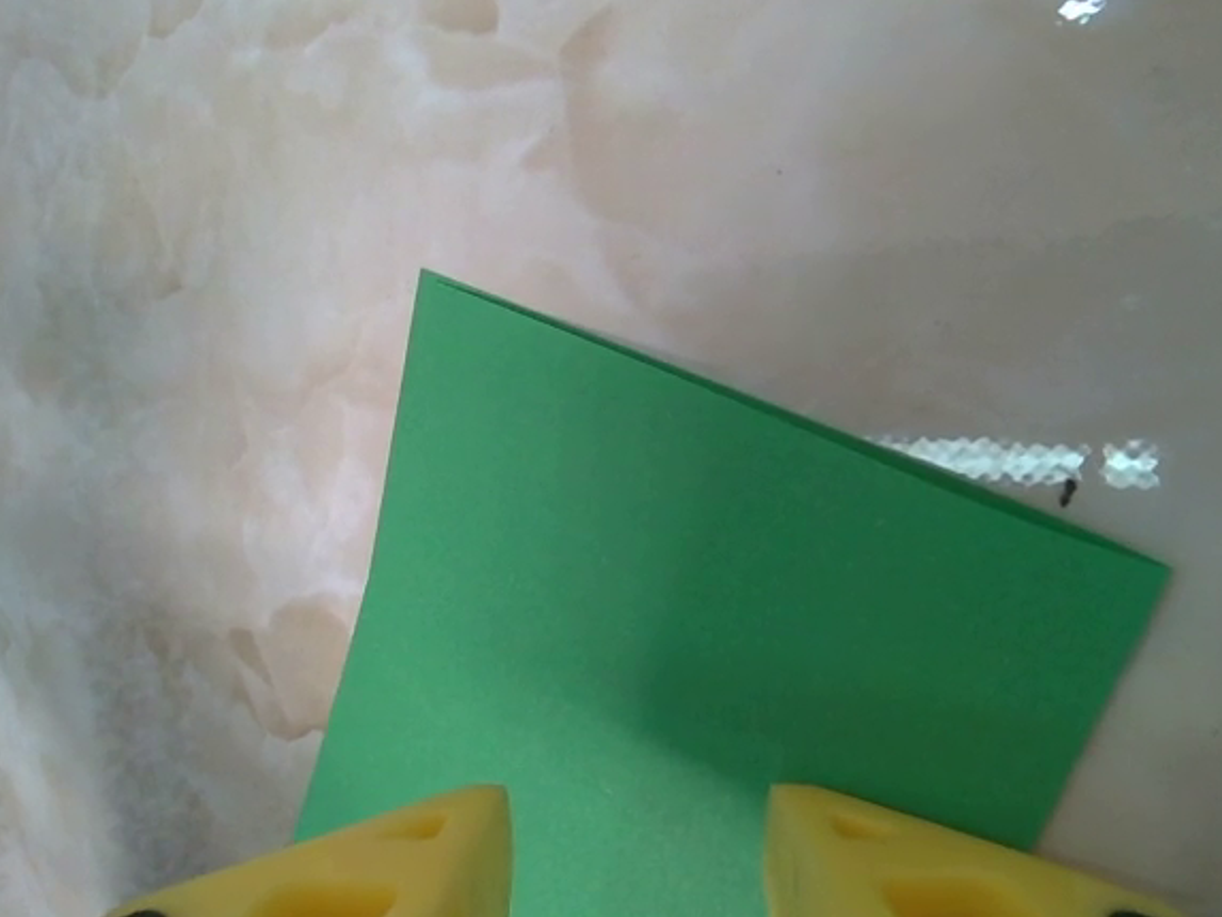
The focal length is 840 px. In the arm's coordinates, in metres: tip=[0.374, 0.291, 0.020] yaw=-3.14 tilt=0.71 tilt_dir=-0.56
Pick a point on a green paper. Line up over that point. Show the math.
Green paper: pixel (662, 596)
Going straight down, the gripper lands at: (686, 795)
Gap right in the picture ≈ -0.003 m
Gap up in the picture ≈ 0.024 m
Picture right, in the arm's axes = (cos(yaw), sin(yaw)) = (cos(-3.14), sin(-3.14)) = (-1.000, -0.002)
Picture up, in the arm's axes = (-sin(yaw), cos(yaw)) = (0.002, -1.000)
Move = gap right × picture right + gap up × picture up = -0.003 × (-1.000, -0.002) + 0.024 × (0.002, -1.000) = (0.003, -0.024) m
Target = tip + move = (0.374, 0.291) + (0.003, -0.024) = (0.377, 0.267) m
Distance to move = √(0.003² + (-0.024)²) = 0.024 m
Already lined up (within 0.02 m)? 0.024 ≥ 0.02, so no
